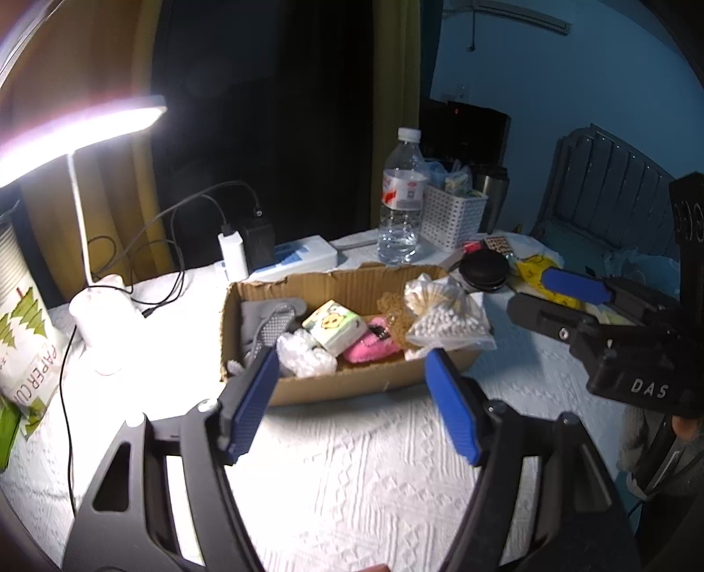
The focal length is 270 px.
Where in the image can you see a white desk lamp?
(83, 118)

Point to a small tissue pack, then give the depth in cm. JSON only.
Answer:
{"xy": [336, 325], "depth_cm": 26.3}

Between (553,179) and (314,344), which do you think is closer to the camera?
(314,344)

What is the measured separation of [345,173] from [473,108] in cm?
118.4

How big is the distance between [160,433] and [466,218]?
1.707ft

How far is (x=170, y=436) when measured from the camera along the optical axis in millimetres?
60

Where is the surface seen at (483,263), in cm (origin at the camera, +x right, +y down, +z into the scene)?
(21.8, -3.4, 39.9)

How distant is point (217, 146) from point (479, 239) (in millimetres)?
691

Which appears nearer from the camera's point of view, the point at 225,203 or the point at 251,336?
the point at 251,336

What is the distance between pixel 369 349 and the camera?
0.267 meters

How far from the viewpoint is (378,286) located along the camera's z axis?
325 millimetres

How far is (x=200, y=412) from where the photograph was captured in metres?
0.069

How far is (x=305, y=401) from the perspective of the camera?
0.768ft

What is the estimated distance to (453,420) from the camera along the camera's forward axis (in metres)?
0.081

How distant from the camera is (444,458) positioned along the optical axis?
199mm

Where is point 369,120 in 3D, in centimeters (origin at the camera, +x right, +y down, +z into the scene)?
(7.2, -59.7, 85.1)

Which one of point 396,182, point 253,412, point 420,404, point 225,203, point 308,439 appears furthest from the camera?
point 225,203

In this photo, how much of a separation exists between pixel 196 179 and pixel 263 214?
42.9 centimetres

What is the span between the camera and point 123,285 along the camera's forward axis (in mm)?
260
